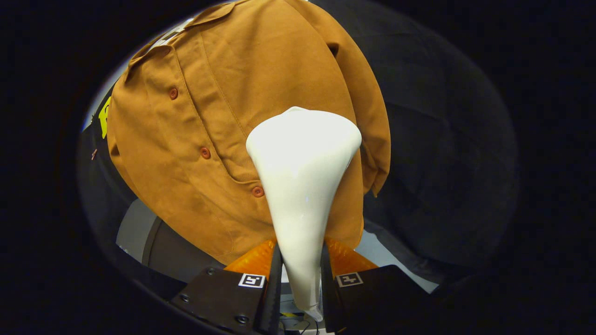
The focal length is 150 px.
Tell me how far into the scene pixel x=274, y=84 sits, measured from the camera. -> 5.2 in
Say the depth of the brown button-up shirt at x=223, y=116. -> 5.4 in
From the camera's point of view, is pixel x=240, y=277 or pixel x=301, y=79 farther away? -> pixel x=301, y=79
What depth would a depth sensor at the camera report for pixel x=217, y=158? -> 6.3 in
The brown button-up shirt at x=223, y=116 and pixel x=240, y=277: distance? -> 6.5 in
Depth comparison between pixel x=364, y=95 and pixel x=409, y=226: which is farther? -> pixel x=409, y=226
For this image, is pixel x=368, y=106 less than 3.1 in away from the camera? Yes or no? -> no
